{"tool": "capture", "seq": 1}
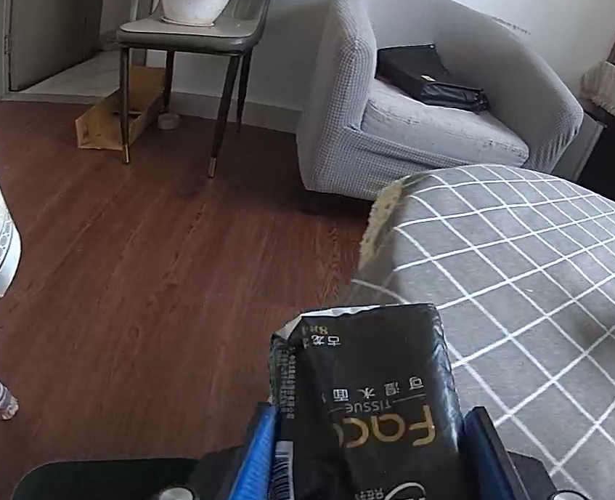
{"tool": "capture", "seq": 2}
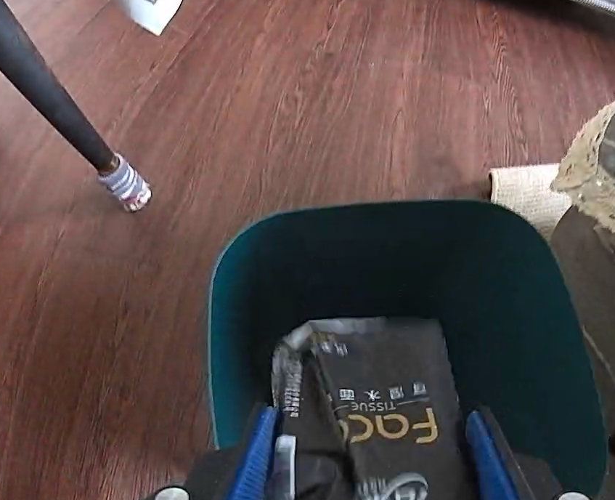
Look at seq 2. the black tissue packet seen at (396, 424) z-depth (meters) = 0.103
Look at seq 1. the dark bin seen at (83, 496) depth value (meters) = 0.356
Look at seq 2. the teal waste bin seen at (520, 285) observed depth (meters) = 0.296
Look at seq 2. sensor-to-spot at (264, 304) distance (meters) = 0.347
